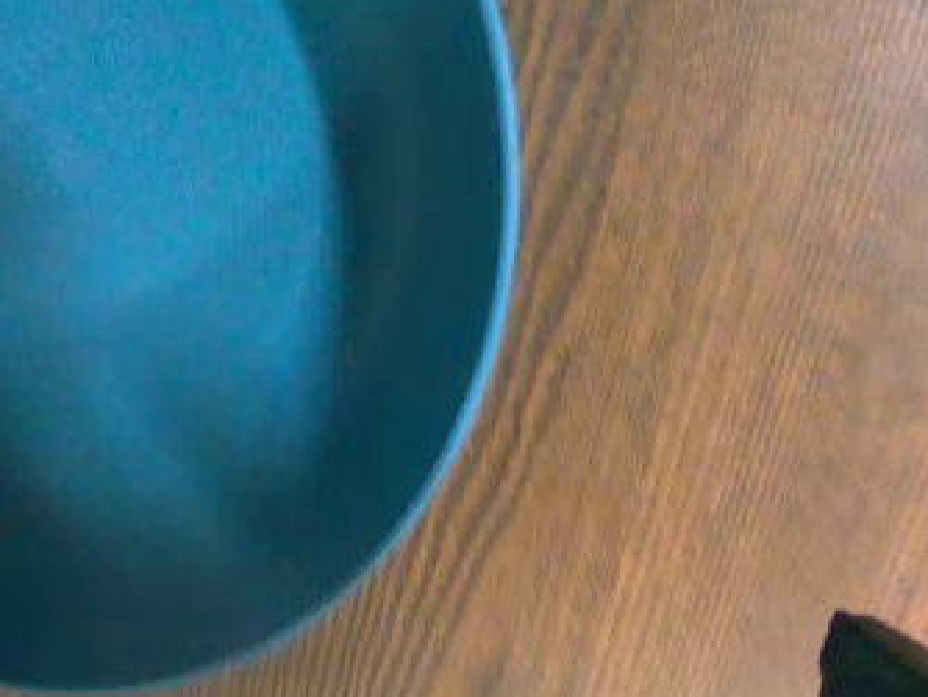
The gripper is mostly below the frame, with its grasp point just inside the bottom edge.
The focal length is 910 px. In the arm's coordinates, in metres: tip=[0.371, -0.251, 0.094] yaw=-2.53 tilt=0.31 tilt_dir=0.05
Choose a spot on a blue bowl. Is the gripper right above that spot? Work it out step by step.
Blue bowl: at (6, 131)
Where the gripper would land: (459, 417)
Error right in the picture ≈ -0.107 m
Error up in the picture ≈ 0.049 m
Picture right, in the arm's axes = (cos(yaw), sin(yaw)) = (cos(-2.53), sin(-2.53)) = (-0.819, -0.574)
Picture up, in the arm's axes = (-sin(yaw), cos(yaw)) = (0.574, -0.819)
Move = error right · picture right + error up · picture up = -0.107 · (-0.819, -0.574) + 0.049 · (0.574, -0.819) = (0.116, 0.021) m
Goal = tip + move = (0.371, -0.251) + (0.116, 0.021) = (0.487, -0.230) m
Distance to move = √(0.116² + 0.021²) = 0.118 m
Lined up (within 0.02 m)? 0.118 ≥ 0.02, so no
